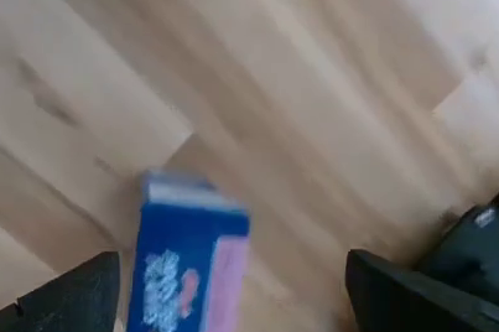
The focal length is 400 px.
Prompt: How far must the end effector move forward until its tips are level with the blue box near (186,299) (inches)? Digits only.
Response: 1.4

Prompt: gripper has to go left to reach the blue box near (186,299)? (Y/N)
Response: Y

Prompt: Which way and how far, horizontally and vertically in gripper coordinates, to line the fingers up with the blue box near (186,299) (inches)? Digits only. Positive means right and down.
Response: (-0.6, 1.4)

